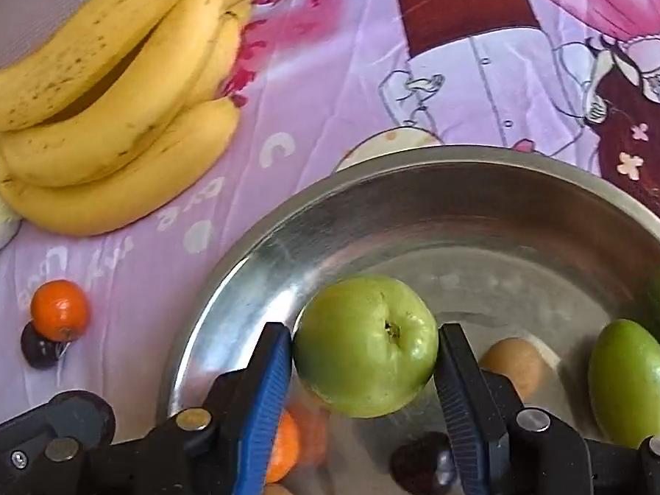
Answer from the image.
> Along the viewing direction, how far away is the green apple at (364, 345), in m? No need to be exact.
0.11
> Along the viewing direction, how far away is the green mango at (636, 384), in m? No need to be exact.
0.13
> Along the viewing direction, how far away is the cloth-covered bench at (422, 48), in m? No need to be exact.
0.24
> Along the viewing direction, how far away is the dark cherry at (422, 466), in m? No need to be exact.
0.15
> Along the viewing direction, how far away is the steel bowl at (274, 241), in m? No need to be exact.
0.18
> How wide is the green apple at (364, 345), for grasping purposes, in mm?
37
